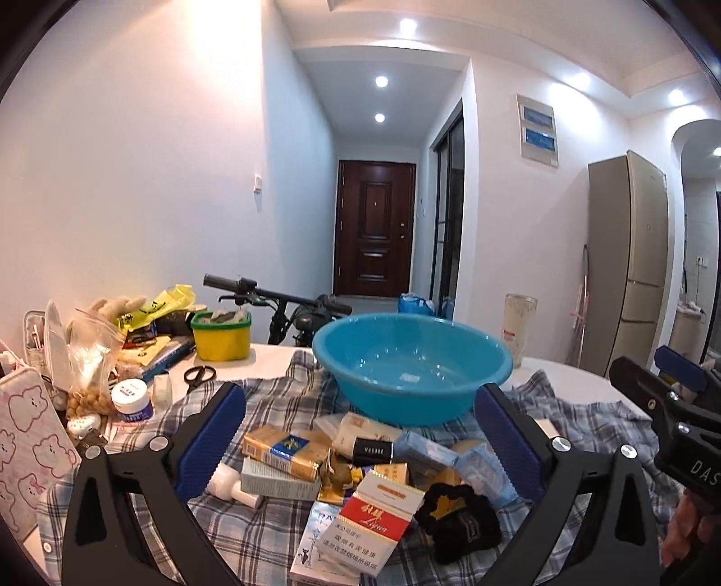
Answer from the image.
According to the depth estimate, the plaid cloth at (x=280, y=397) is 0.421 m from the camera.
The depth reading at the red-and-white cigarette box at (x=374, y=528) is 0.166 m.
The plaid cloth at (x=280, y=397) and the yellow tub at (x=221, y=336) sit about 0.211 m from each other.
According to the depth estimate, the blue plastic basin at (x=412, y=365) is 0.571 m from the camera.
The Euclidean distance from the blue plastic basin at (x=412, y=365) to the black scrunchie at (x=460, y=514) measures 0.389 m.
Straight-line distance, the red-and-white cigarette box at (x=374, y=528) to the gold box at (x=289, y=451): 0.117 m.
